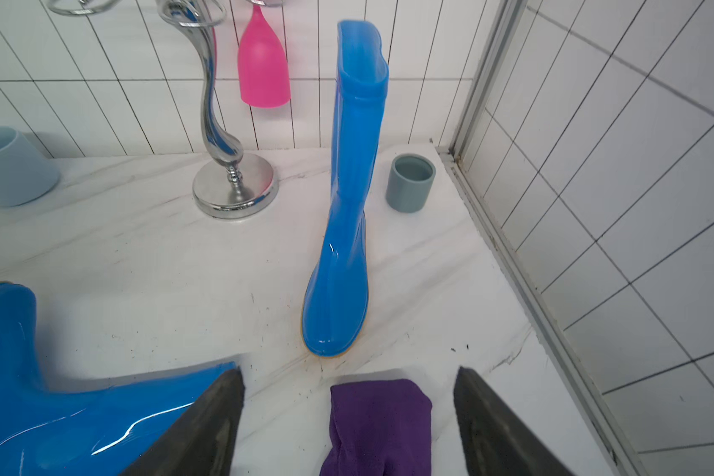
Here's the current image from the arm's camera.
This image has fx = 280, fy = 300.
Lateral offset, tool tip to the cloth at (380, 426)? Answer in metres. Number only. Count right as positive.
0.023
How far to go forward till I'm level with the cloth at (380, 426)? Answer in metres. Number only.
0.101
Relative to the claw's center line in the wrist camera, how far up or down is the cloth at (380, 426)? Answer in metres. Number only. Count down as positive.
0.199
